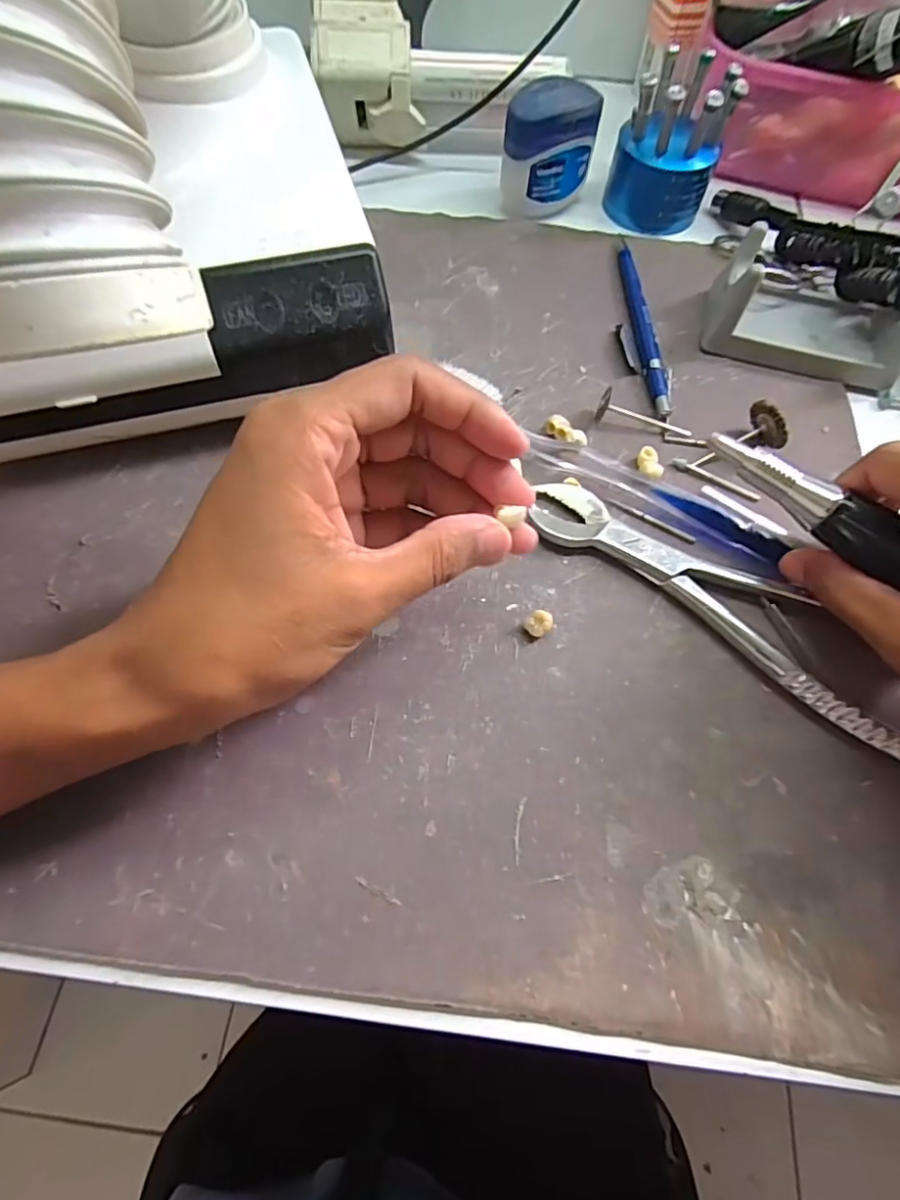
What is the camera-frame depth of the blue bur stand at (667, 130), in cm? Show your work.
Edge pixels: (710, 49), (634, 234)
Physical span across the line of sight ≈ 11.5 cm
Span in the image = √((710 - 634)² + (234 - 49)²) = 200 px
Focal length ≈ 560 px
Distance = focal length × physical span / span in the image = 560 × 11.5 / 200 = 32.2 cm
